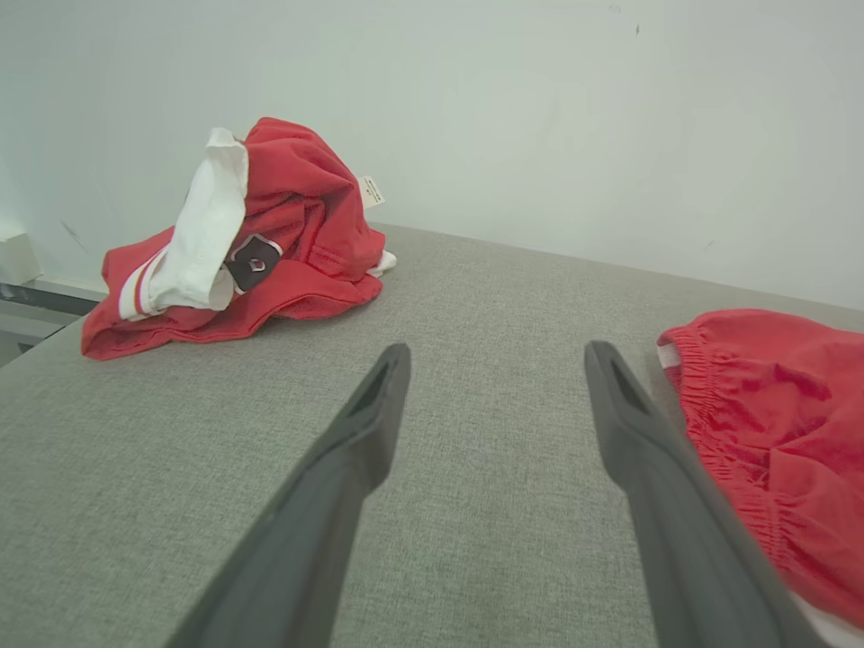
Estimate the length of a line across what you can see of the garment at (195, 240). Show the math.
Real span ≈ 16.9 cm
Edges: (103, 263), (361, 201)
Apparent span = √((361 - 103)² + (263 - 201)²) = 265 px
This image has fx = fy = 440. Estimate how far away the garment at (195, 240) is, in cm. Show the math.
Depth = focal length × real span / apparent span = 440 × 16.9 / 265 = 28.1 cm
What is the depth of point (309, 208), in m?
0.29
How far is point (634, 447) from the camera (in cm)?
7.8
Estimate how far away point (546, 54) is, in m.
0.54
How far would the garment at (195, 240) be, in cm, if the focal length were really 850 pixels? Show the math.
Depth = focal length × real span / apparent span = 850 × 16.9 / 265 = 54.2 cm
